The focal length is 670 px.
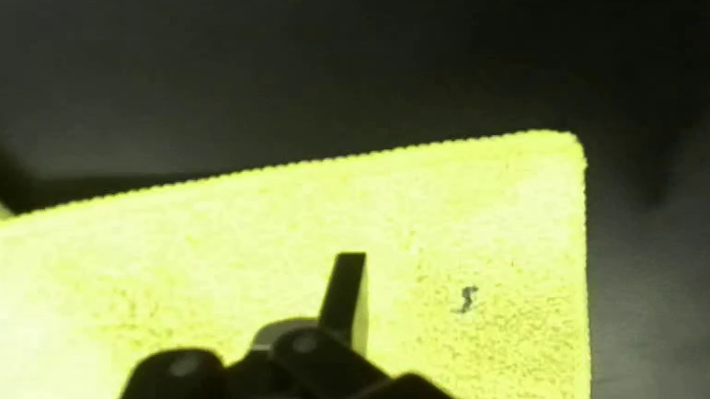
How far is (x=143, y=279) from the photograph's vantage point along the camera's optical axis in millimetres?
194

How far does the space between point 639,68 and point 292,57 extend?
0.295 feet

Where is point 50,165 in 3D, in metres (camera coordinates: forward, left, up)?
(0.193, 0.082, 0.010)

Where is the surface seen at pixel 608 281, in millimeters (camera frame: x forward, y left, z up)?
(188, -73, -24)

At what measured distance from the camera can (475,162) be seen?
179 mm

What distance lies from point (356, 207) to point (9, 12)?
0.330ft

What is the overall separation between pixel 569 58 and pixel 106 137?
12.5 cm

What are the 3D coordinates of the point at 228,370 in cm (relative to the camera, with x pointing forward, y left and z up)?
(11.7, 2.1, -2.9)

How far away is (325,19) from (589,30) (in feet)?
0.220

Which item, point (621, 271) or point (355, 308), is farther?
point (621, 271)

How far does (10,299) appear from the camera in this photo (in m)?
0.193

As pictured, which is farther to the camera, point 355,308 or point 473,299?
point 473,299

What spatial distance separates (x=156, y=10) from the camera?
0.576 feet

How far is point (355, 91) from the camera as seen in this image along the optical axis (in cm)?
17.7

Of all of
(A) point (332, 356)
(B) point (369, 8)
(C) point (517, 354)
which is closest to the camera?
(A) point (332, 356)

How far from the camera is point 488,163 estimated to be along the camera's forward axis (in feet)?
0.587

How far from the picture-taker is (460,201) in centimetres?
18.3

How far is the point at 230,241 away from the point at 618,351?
0.118 m

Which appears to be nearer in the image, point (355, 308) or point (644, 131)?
point (355, 308)

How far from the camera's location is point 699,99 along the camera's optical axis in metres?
0.168

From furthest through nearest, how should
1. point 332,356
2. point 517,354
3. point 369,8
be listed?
point 517,354 > point 369,8 > point 332,356

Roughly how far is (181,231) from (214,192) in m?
0.014

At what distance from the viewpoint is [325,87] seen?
0.583ft
